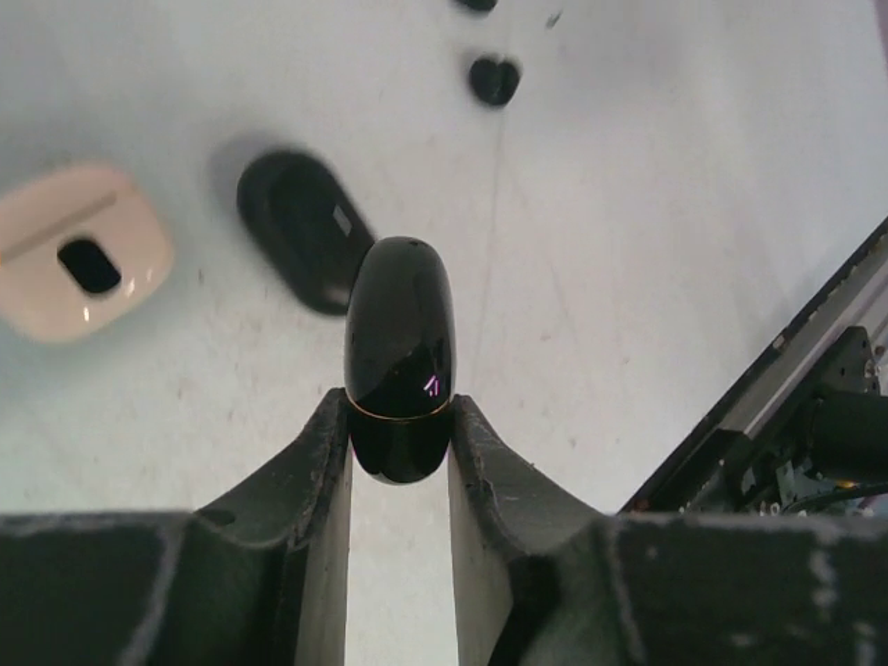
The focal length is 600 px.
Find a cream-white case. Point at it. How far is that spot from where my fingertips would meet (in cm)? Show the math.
Where the fingertips would meet: pixel (406, 405), depth ≈ 14.9 cm
Cream-white case: pixel (65, 250), depth ≈ 17.0 cm
Forward = object depth − fingertip depth = 17.0 − 14.9 = 2.1 cm
Right of the fingertips ≈ -9.8 cm
Down from the fingertips ≈ -4.2 cm
Straight-line distance = √(forward² + right² + down²) = √(2.1² + (-9.8)² + (-4.2)²) = 10.9 cm
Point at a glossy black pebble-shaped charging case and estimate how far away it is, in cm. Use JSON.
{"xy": [400, 346], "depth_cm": 11.8}
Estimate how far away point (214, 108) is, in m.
0.21
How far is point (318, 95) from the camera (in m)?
0.23
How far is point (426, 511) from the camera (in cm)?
26.6
